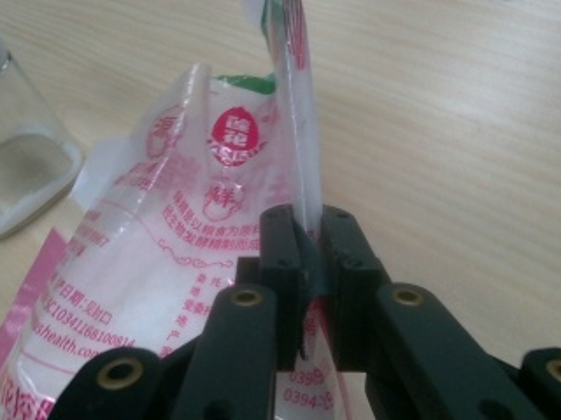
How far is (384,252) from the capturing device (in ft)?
0.549

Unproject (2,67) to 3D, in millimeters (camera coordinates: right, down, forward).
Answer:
(-114, -59, 152)

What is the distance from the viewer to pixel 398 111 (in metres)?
0.217

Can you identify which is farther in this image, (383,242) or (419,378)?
(383,242)

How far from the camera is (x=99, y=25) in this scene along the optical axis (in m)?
0.301

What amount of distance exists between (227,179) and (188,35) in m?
0.166

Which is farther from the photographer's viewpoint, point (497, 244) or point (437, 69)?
point (437, 69)

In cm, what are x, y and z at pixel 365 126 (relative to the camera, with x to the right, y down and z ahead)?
(4.7, -4.6, 21.2)

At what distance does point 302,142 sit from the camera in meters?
0.105

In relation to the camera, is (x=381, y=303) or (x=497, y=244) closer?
(x=381, y=303)

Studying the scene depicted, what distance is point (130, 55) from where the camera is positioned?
27.2 cm

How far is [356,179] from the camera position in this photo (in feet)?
0.628

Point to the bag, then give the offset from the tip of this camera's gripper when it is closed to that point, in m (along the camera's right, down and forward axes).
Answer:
(160,254), offset (-0.055, 0.012, 0.043)

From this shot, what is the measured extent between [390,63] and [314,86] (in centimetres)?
5.1

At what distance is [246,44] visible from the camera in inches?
10.53

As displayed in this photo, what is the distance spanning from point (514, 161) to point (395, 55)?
10.3 centimetres

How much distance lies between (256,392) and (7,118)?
0.174m

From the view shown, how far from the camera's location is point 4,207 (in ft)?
0.593
